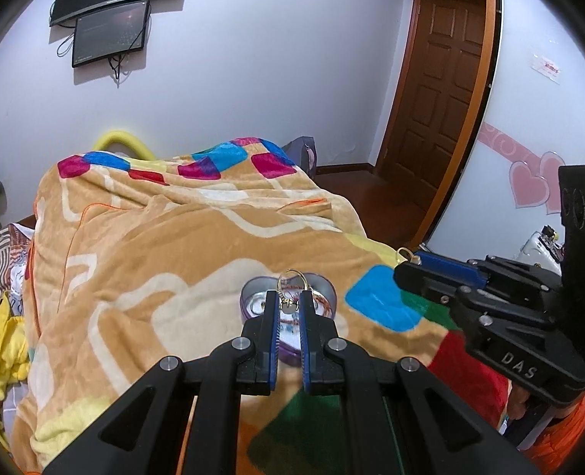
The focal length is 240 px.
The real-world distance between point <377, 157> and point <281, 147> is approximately 1001 mm.
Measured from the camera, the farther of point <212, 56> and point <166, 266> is point <212, 56>.
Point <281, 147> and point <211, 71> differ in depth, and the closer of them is point <211, 71>.
